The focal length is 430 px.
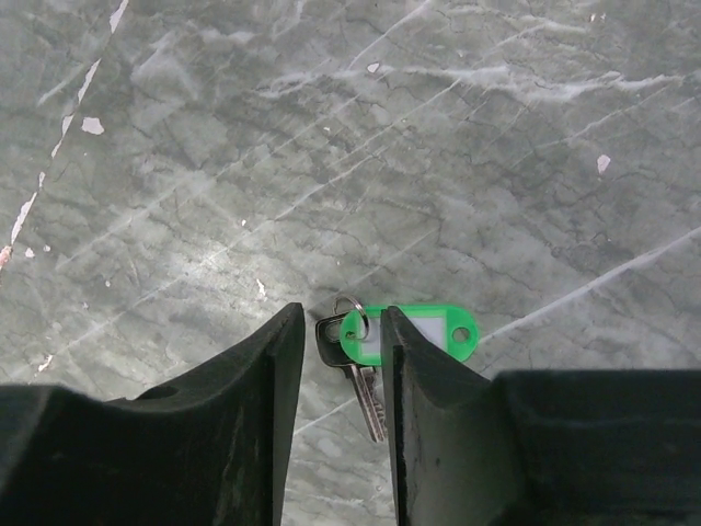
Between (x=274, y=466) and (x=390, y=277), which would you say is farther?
(x=390, y=277)

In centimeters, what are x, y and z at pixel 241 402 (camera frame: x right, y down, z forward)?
(-2.0, 2.4, 7.2)

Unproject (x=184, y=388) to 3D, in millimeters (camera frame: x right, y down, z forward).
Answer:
(-31, 23, 75)

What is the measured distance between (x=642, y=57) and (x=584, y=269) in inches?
2.59

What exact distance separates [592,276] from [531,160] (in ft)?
0.143

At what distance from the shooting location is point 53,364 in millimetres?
181

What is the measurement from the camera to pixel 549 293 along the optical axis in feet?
0.475

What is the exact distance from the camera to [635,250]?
0.138m

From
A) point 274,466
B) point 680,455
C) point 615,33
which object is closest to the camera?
point 680,455

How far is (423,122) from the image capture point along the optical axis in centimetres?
14.0

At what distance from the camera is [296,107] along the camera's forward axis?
0.145 meters

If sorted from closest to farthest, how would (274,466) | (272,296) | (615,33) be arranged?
(274,466) < (615,33) < (272,296)

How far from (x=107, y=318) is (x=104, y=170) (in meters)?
0.059

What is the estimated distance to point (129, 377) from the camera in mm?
177

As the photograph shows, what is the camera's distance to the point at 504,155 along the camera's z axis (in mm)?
138

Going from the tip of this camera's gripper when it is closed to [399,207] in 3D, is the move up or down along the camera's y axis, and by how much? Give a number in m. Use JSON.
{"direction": "up", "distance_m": 0.035}

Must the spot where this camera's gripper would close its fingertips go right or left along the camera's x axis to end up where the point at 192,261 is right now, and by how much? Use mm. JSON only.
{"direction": "left", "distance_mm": 60}

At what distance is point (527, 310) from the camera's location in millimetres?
147

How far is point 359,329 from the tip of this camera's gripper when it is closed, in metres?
0.010

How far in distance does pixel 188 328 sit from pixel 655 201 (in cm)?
17.0

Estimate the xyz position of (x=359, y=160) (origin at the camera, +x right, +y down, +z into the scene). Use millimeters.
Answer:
(0, -34, 146)

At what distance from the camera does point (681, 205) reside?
0.133m

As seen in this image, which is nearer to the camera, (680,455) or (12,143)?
(680,455)

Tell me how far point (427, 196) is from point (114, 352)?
140 millimetres

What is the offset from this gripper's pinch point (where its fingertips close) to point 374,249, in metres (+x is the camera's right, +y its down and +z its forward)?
(0.008, -0.021, 0.001)

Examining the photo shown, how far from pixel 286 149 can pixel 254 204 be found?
0.023 meters

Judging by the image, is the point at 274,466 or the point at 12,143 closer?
the point at 274,466
